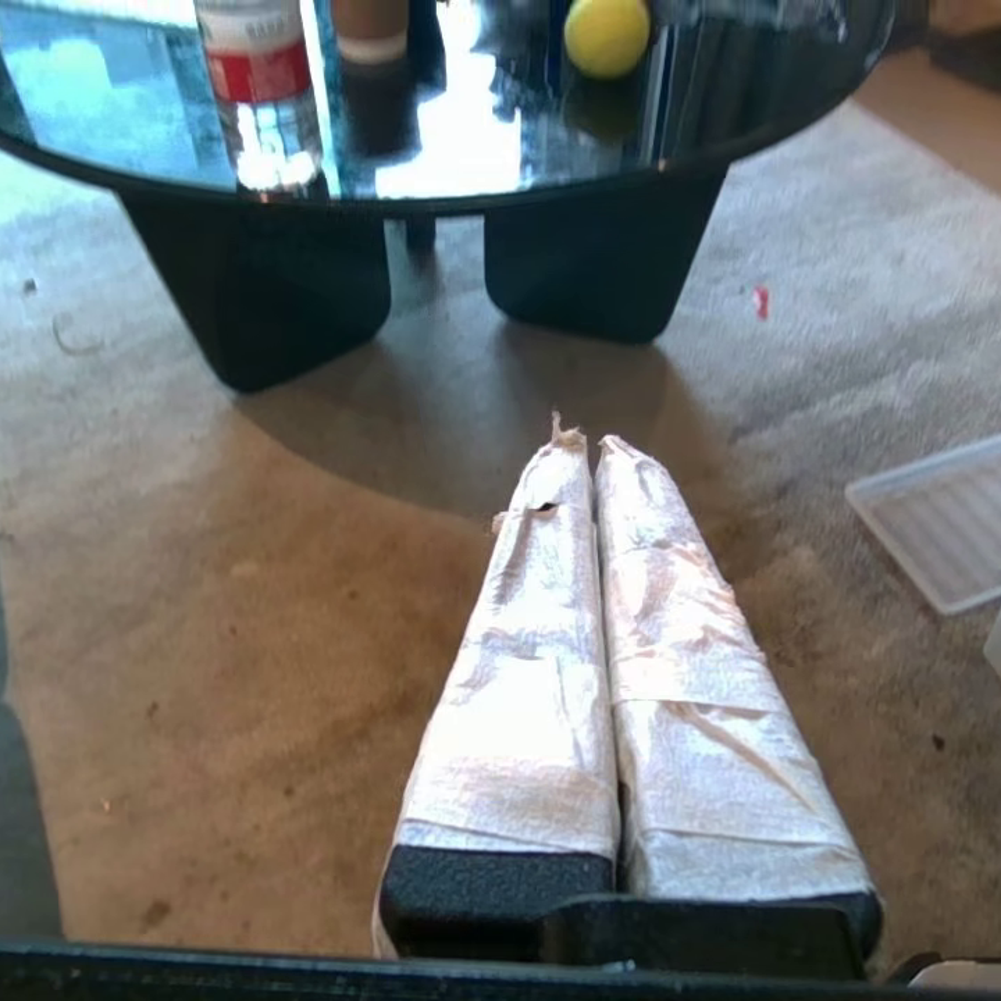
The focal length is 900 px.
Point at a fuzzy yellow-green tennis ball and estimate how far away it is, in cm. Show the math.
Position in the image: (617, 53)
Edge pixels: (565, 39), (648, 39)
Size in pixels = 648 - 565 = 83 px
Actual size ~ 6.7 cm
Distance = focal length * actual size / size in pixels = 900 * 6.7 / 83 = 72.7 cm
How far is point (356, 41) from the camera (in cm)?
75.0
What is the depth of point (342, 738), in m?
0.837
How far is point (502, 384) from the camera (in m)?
1.144
